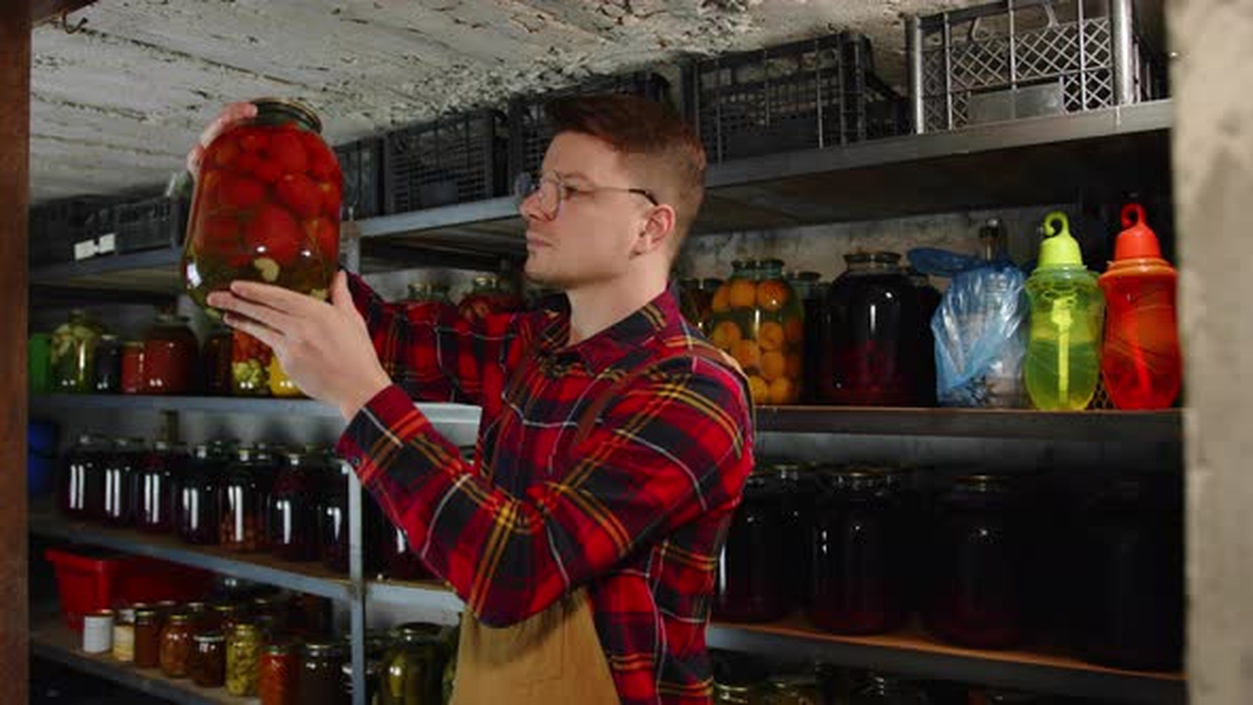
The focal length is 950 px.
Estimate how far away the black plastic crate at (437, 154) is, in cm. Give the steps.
Edge pixels: (382, 171), (505, 150)
Physical size ≈ 29.1 cm
Apparent size = √((505 - 382)² + (171 - 150)²) = 125 px
Depth = focal length · physical size / apparent size = 950 · 29.1 / 125 = 221.2 cm
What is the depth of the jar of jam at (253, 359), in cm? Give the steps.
Edge pixels: (242, 331), (240, 396)
Physical size ≈ 17.7 cm
Apparent size = √((242 - 240)² + (396 - 331)²) = 65 px
Depth = focal length · physical size / apparent size = 950 · 17.7 / 65 = 258.7 cm
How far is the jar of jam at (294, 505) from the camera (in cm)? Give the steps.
Edge pixels: (298, 451), (291, 559)
Physical size ≈ 28.6 cm
Apparent size = √((298 - 291)² + (559 - 451)²) = 108 px
Depth = focal length · physical size / apparent size = 950 · 28.6 / 108 = 251.6 cm
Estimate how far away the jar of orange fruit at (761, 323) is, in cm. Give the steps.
Edge pixels: (758, 258), (758, 404)
Physical size ≈ 26.9 cm
Apparent size = 404 - 258 = 146 px
Depth = focal length · physical size / apparent size = 950 · 26.9 / 146 = 175.0 cm
